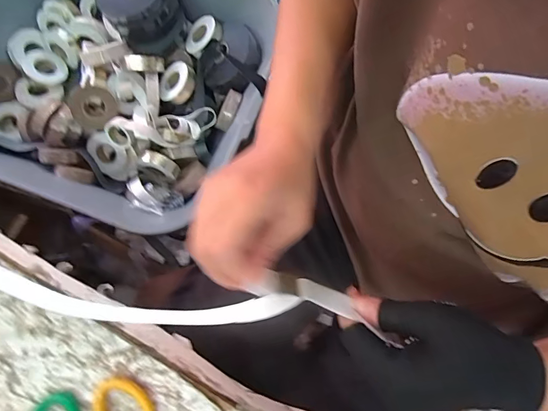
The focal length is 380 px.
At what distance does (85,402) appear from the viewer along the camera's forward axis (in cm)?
33.4

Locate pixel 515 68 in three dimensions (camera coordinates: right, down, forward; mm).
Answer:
(119, -68, 192)

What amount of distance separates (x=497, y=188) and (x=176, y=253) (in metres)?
0.938

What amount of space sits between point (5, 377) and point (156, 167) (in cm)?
45.2

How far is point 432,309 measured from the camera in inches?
10.52

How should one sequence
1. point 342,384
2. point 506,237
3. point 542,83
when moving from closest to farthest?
point 542,83 → point 506,237 → point 342,384

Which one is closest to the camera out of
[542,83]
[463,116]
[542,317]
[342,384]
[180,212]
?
[542,83]

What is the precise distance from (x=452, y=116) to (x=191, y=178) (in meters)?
0.574

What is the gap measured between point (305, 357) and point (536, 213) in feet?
0.983

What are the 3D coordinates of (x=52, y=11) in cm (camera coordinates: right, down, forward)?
(-47.0, -41.3, 80.5)

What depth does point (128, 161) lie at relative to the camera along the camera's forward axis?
0.732 metres

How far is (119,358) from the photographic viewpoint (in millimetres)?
342

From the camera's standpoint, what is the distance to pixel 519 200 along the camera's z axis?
0.243 meters

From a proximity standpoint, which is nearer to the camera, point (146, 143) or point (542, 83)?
point (542, 83)

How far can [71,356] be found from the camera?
34.3 cm

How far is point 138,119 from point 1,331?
439mm

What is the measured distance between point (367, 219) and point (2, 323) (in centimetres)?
36.3

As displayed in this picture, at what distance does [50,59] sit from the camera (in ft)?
2.645

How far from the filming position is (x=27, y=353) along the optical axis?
34.3 cm

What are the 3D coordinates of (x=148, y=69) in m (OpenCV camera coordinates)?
(-0.238, -0.258, 0.724)

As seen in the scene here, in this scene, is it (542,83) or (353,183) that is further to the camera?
(353,183)

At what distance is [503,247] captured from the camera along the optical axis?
273mm

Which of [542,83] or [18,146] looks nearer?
[542,83]
